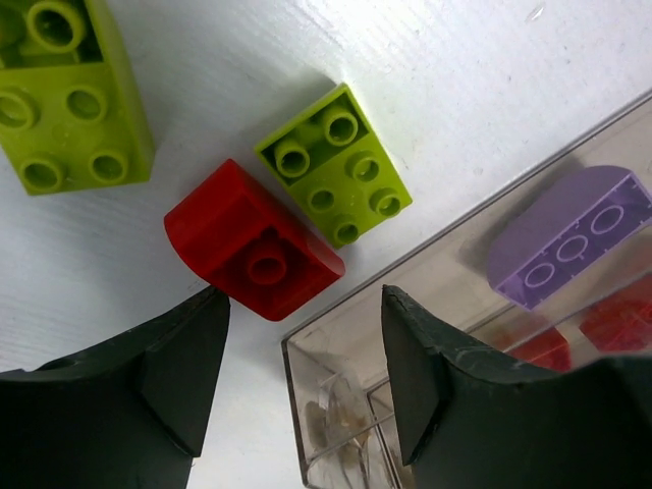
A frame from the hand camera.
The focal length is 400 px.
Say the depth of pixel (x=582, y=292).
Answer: 21.5 cm
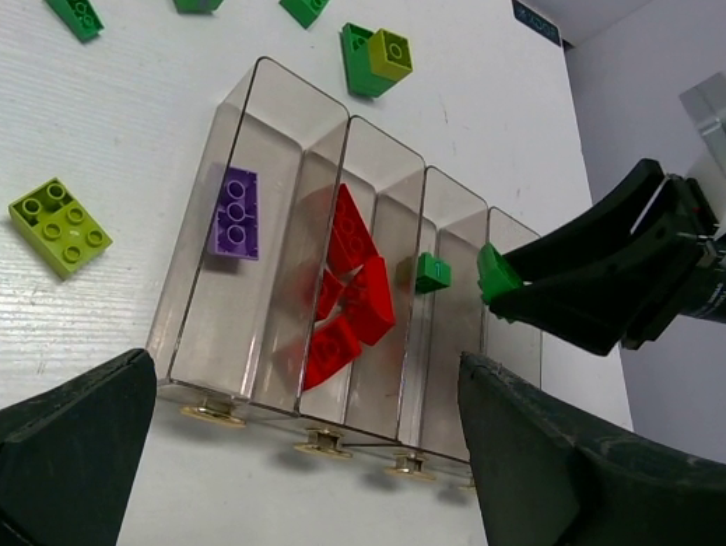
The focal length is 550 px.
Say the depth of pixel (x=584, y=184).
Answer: 75.1 cm
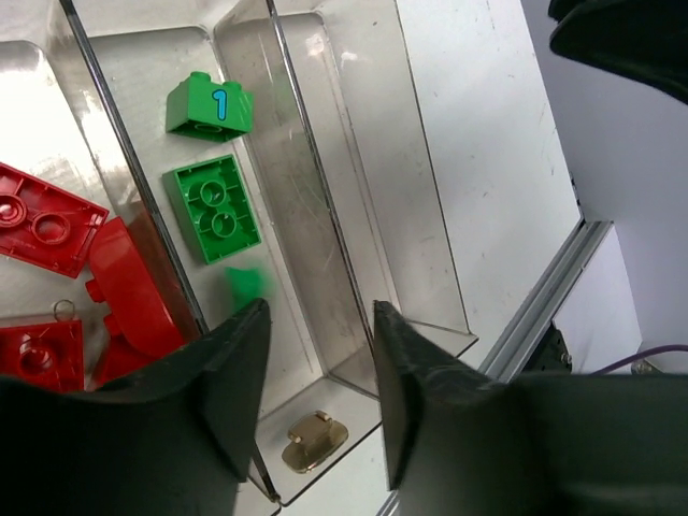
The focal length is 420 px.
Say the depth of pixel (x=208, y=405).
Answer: 8.4 cm
